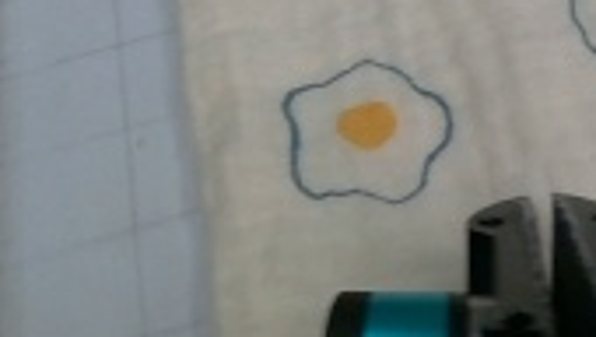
Length of the straight line joining the surface at <348, 121> and the surface at <492, 170>?
A) 2 in
B) 1 in
B) 1 in
Length of the straight line joining the surface at <163, 22> and the surface at <296, 258>? No need to be exact.
2 in
Measure how far the surface at <99, 275> and the surface at <226, 331> are from each other.
A) 2 in
B) 1 in
B) 1 in
am i right that the surface at <163, 22> is further from camera than the surface at <348, 121>
A) No
B) Yes
B) Yes
Is the surface at <492, 170> more distant from the camera than 9 in?
A) Yes
B) No
B) No
